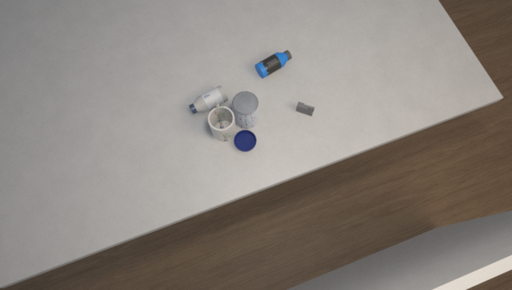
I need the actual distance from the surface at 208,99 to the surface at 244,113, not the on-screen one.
Around 6 inches
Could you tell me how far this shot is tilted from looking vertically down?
Around 19 deg
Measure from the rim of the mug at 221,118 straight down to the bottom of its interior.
Around 4 inches
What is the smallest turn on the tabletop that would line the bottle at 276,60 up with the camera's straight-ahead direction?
Around 58 deg
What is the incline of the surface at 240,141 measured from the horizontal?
Around 0 deg
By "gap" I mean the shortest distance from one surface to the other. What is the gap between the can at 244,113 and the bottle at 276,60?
Around 4 inches
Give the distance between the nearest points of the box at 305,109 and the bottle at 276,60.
Around 5 inches
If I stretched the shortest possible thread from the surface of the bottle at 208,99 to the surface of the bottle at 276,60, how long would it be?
Around 5 inches
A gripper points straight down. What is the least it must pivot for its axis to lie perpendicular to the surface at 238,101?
Around 0 deg
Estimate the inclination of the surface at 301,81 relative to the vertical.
Around 90 deg
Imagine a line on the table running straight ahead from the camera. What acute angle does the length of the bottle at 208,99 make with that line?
Around 61 deg
